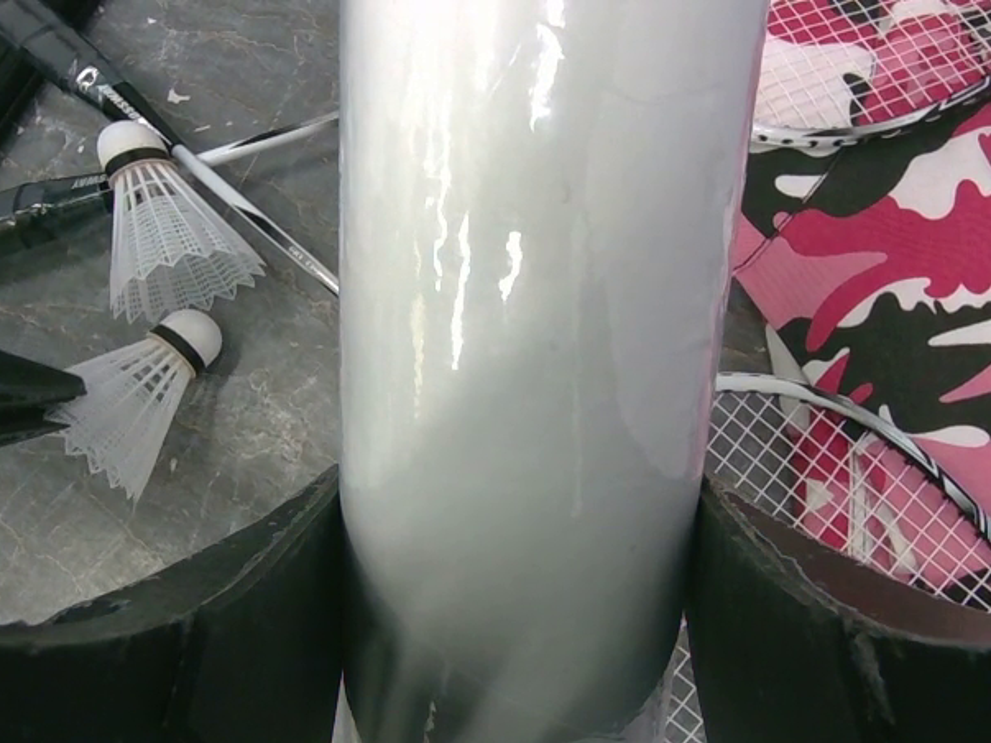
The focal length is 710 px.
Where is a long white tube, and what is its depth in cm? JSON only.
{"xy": [548, 114], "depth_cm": 8.5}
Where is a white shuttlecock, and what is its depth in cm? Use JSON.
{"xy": [117, 419], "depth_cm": 31.1}
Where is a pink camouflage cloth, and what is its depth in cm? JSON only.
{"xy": [983, 262], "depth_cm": 30.9}
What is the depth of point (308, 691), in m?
0.104
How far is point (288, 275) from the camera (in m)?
0.334
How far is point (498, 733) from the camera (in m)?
0.106
